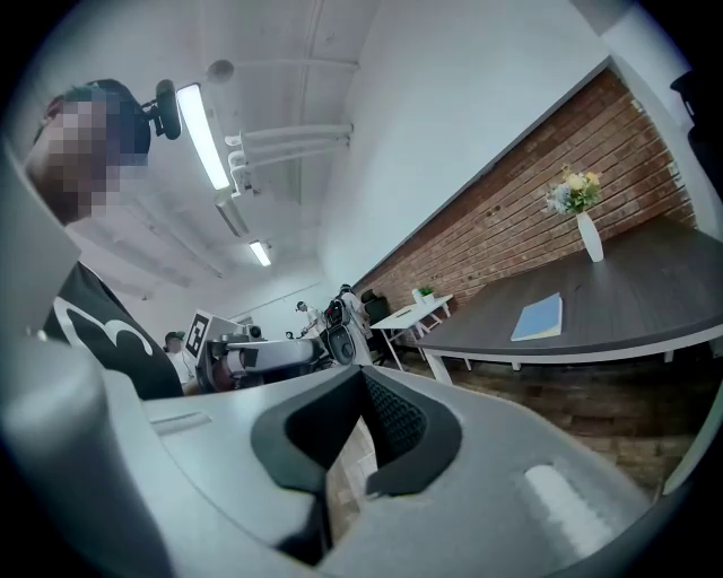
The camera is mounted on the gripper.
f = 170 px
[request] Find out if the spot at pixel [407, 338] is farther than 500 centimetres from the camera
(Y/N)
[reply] N
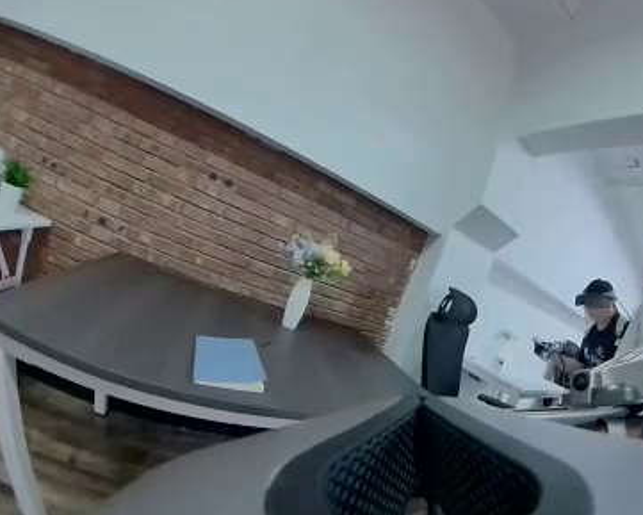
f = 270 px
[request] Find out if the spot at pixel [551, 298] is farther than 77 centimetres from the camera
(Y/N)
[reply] Y
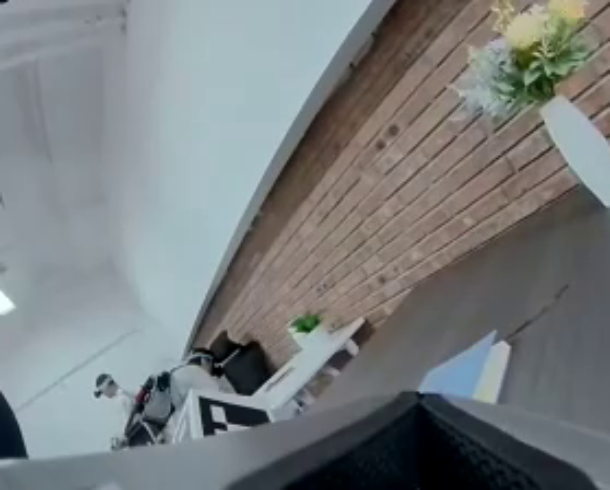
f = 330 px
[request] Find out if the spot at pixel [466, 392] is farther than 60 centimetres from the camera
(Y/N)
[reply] N
